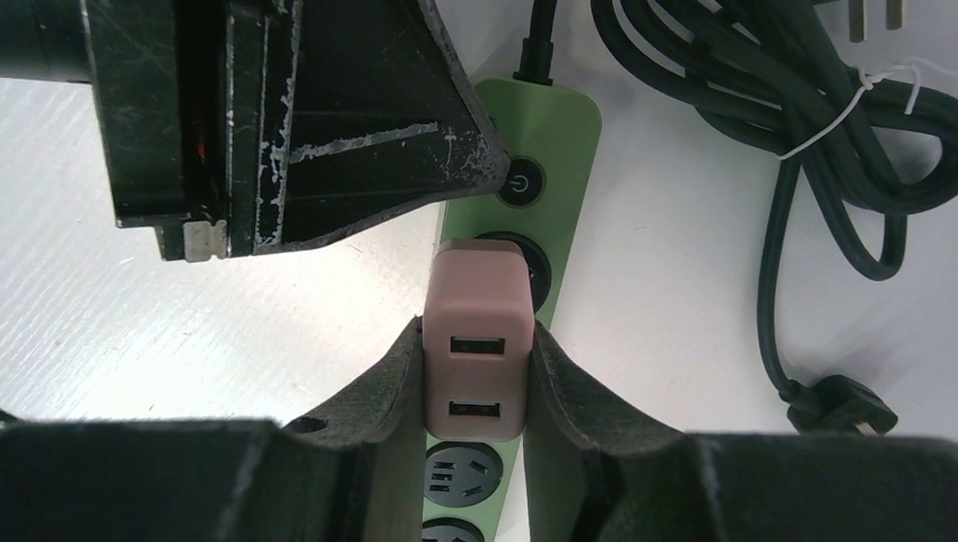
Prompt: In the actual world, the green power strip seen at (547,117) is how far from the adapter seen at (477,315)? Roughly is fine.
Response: About 7 centimetres

